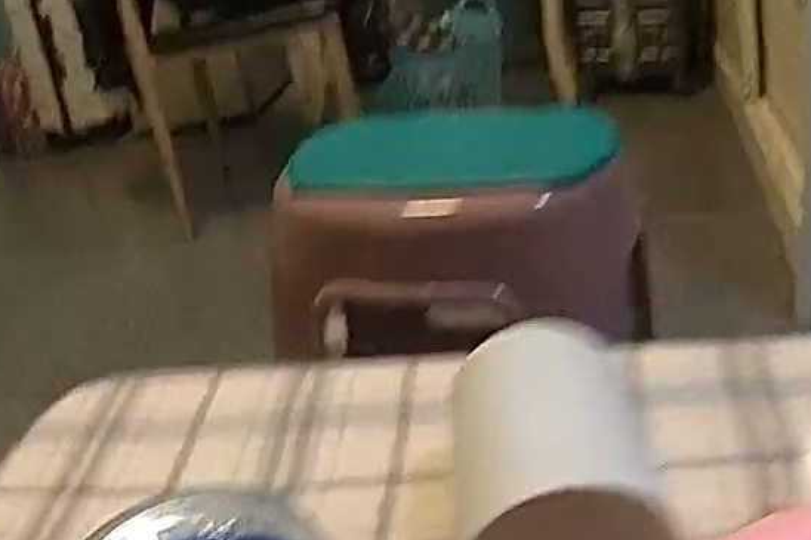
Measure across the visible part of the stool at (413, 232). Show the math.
True span ~ 33.0 cm
Edges: (271, 242), (639, 217)
Span in pixels = sqrt((639 - 271)**2 + (242 - 217)**2) = 369 px
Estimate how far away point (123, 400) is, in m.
0.471
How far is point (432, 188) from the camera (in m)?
0.757
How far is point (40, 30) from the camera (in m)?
2.648
